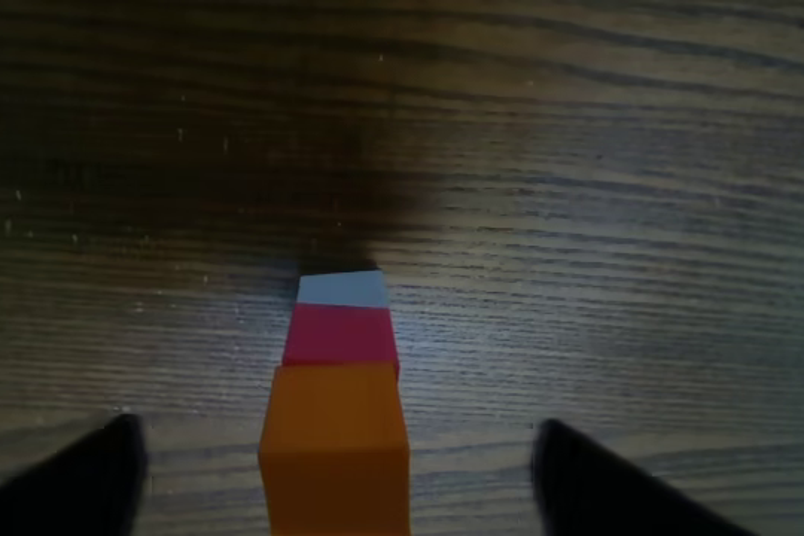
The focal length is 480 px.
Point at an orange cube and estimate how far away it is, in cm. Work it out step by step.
Pixel: (331, 456)
Opposite edges: (259, 449), (408, 449)
Apparent size = 408 - 259 = 149 px
Physical size ≈ 2.5 cm
Depth = focal length × physical size / apparent size = 480 × 2.5 / 149 = 8.1 cm
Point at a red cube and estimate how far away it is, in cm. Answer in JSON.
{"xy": [341, 335], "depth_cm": 11.4}
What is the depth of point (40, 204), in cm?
14.5
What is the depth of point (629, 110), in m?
0.135
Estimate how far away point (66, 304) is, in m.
0.157
